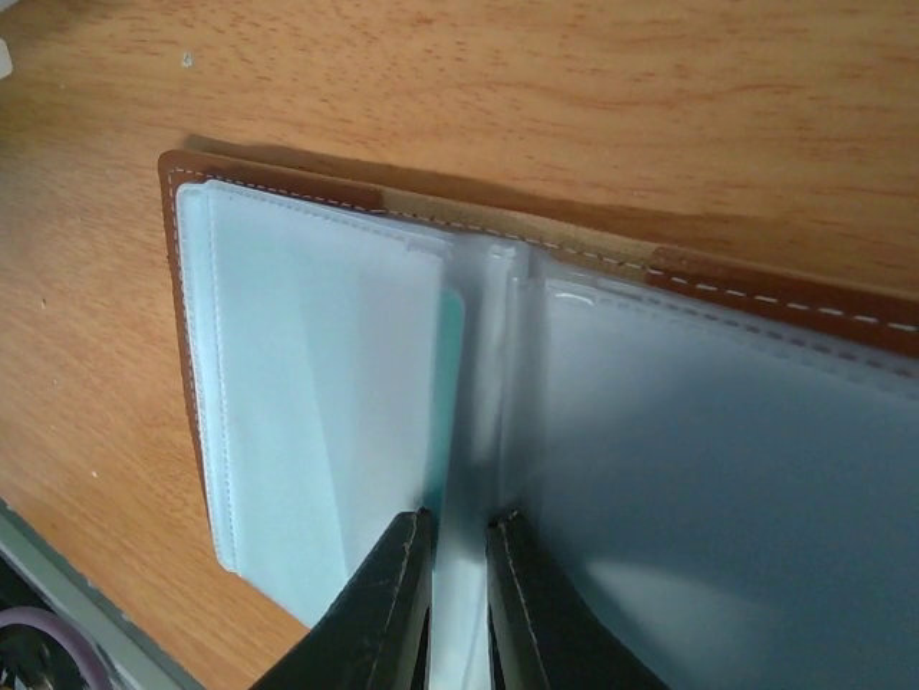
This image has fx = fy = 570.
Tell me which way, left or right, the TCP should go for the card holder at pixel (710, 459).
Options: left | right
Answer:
right
